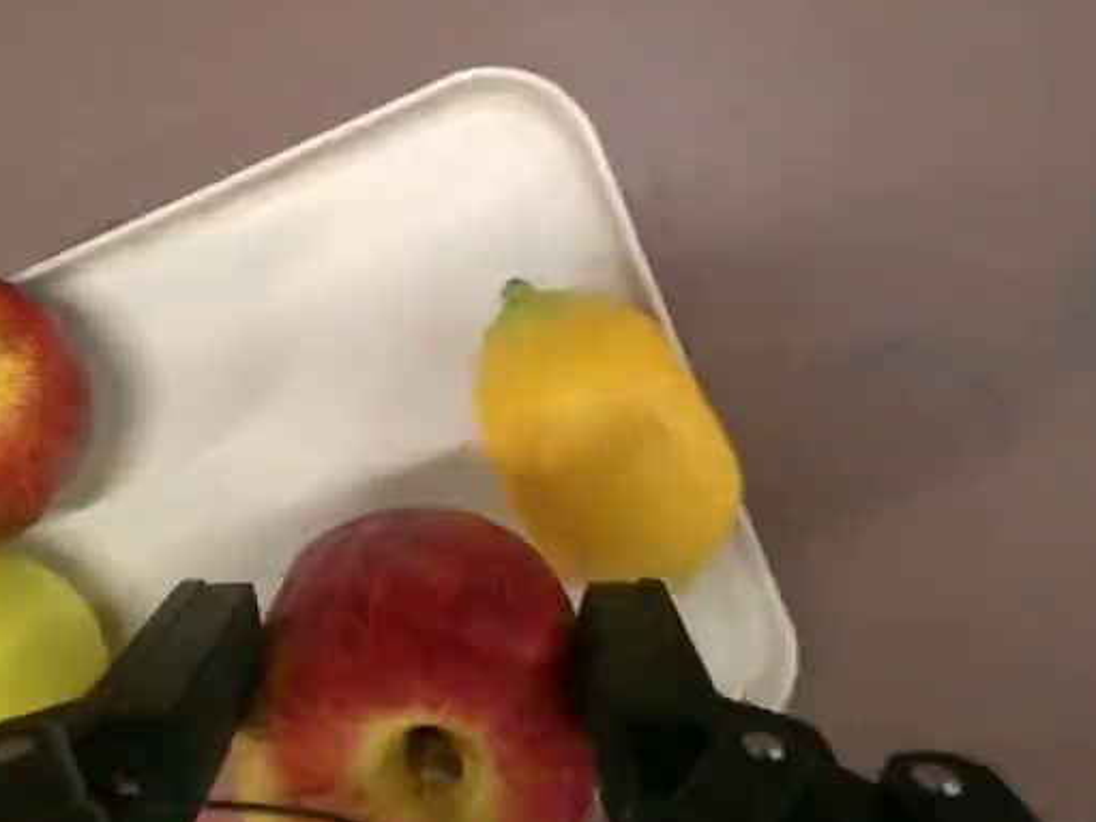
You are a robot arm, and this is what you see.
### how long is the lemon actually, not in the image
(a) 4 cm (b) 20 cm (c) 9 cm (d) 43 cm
c

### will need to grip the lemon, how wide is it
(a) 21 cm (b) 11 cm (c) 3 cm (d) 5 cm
d

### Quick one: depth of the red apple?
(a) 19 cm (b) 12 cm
b

